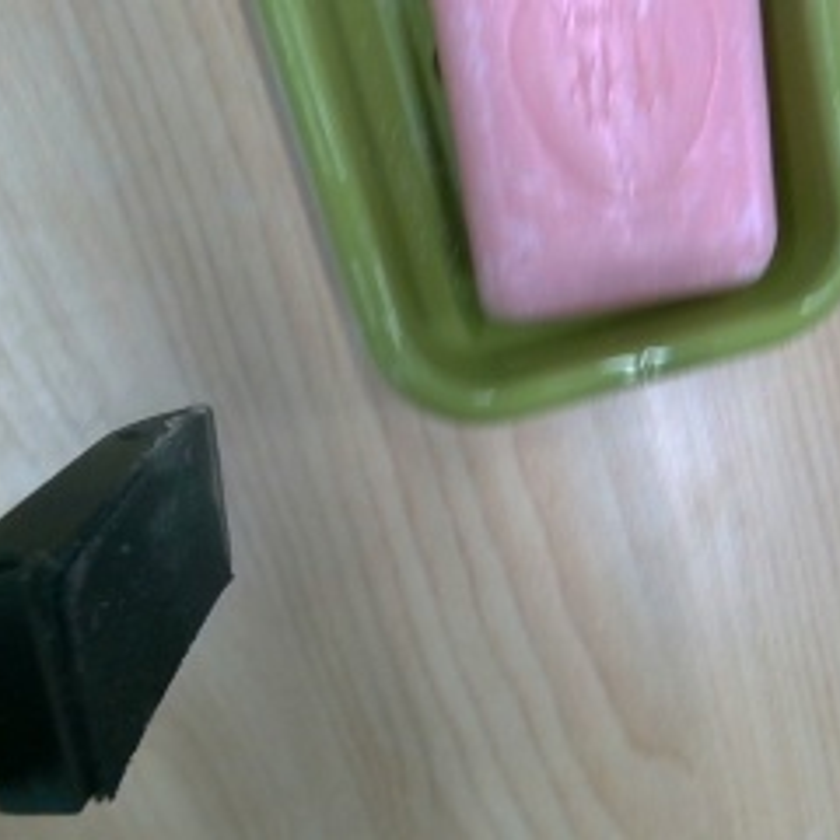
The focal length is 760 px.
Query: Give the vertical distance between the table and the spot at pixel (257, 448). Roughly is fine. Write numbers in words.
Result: zero centimetres
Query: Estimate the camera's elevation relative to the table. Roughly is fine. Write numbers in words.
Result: seventeen centimetres
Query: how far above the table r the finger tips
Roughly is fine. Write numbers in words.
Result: six centimetres
